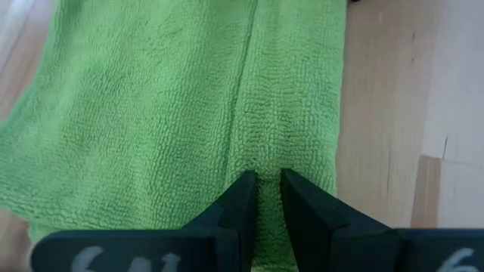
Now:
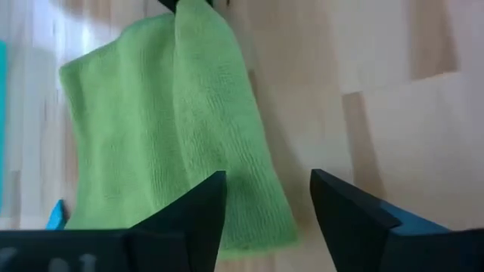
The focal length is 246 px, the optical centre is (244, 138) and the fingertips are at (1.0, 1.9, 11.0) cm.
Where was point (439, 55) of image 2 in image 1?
out of view
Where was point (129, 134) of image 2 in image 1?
[138, 78]
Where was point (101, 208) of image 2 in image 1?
[46, 148]
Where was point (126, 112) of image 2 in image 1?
[145, 48]
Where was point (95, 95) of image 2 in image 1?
[103, 3]
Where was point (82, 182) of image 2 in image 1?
[29, 101]
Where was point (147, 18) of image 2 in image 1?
out of view
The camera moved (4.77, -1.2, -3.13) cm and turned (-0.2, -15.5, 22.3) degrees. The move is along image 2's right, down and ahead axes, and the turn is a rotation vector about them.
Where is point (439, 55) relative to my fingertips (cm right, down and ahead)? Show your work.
Same point in image 1: out of view, so can't triangulate
Depth ~ 9.8 cm
Right of the camera ~ 7.9 cm
Down from the camera ~ -3.3 cm
Offset = (right, down, depth) - fingertips = (7.9, -3.3, 9.8) - (1.0, 1.9, 11.0) = (6.9, -5.2, -1.2) cm
Would closing now pinch that exact spot? no
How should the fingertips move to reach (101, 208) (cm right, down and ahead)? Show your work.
Same point in image 1: (46, 148)
Lens distortion: small
With the camera's turn undone = (46, 148) rotated by (0.2, 15.5, -22.3) degrees = (151, 198)
Disparity in x = 151 - 101 = 50 px
Pixels from centre = 151 - 244 = -93 px
Depth = (focal length * move right - pixels from centre * move ahead) / disparity = (246 * 4.77 - (-93) * (-3.13)) / 50 = (1173.42 - 291.09) / 50 = 882.33 / 50 = 17.6 cm
Right of the camera = (x - centre x) * depth / focal length = (101 - 244) * 17.6 / 246 = -10.2 cm
Down from the camera = (y - centre y) * depth / focal length = (208 - 138) * 17.6 / 246 = 5.0 cm
Offset = (right, down, depth) - fingertips = (-10.2, 5.0, 17.6) - (1.0, 1.9, 11.0) = (-11.2, 3.1, 6.6) cm
Would closing now pinch that exact spot? no
